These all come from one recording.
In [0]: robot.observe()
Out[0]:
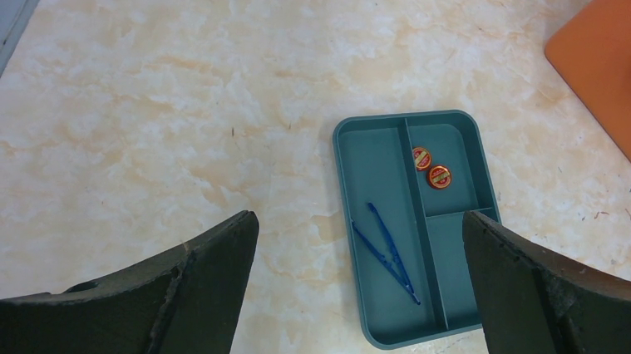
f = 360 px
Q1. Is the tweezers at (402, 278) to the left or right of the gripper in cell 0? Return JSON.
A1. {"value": "right"}

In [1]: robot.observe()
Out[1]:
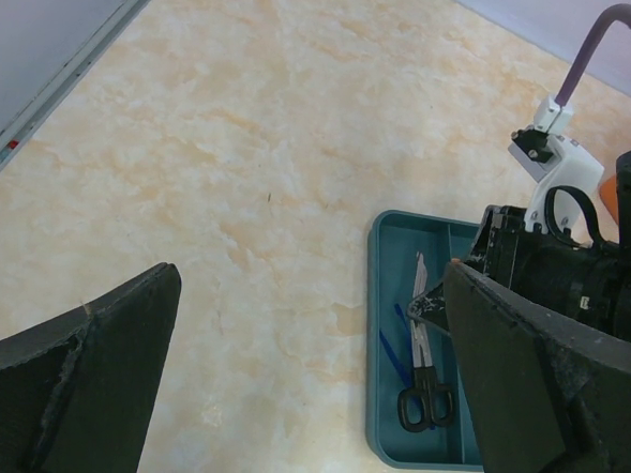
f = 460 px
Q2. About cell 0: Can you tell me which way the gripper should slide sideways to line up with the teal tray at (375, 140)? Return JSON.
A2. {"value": "right"}

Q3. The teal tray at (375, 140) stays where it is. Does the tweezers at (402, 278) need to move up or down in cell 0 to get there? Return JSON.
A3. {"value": "up"}

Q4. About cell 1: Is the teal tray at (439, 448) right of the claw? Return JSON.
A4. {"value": true}

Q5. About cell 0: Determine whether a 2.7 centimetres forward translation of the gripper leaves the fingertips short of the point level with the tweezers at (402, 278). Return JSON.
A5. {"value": true}

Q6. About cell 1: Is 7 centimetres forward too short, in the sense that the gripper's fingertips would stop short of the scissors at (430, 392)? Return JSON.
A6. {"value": false}

